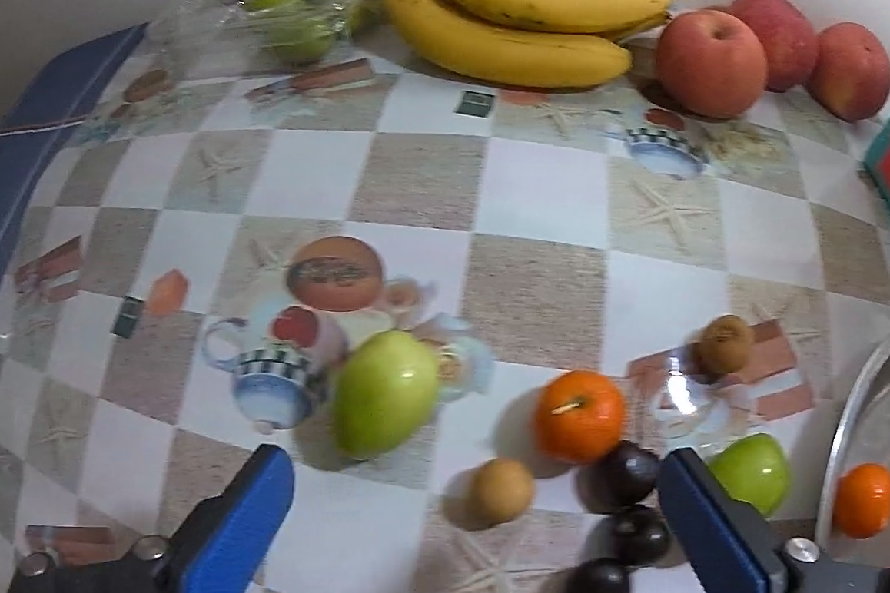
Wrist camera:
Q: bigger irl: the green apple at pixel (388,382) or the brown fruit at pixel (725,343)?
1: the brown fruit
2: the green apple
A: 2
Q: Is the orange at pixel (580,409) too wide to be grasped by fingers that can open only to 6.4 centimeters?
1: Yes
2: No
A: 2
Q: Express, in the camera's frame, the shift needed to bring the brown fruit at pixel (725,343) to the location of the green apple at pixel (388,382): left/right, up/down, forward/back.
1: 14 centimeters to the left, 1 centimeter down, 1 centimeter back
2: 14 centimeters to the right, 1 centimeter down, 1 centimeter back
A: 1
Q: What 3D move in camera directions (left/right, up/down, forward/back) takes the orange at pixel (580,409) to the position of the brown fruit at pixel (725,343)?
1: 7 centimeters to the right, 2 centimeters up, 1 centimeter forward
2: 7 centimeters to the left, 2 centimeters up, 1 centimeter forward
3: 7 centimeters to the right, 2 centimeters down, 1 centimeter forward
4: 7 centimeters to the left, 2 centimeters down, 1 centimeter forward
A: 1
